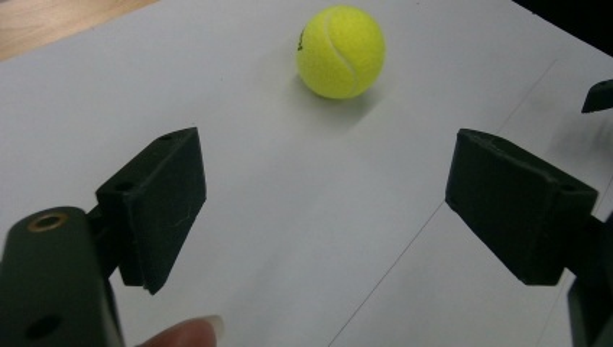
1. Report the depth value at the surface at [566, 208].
0.068 meters
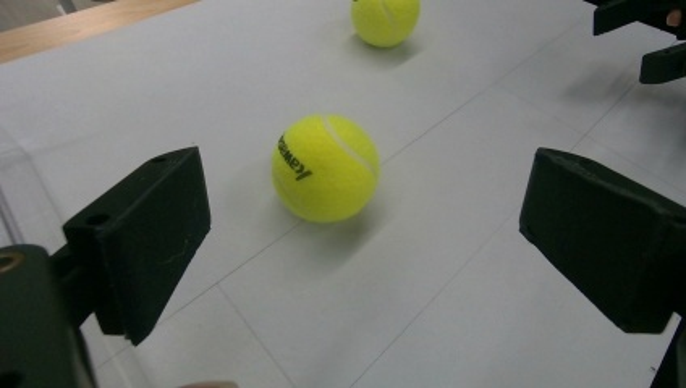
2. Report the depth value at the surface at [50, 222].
0.222 meters
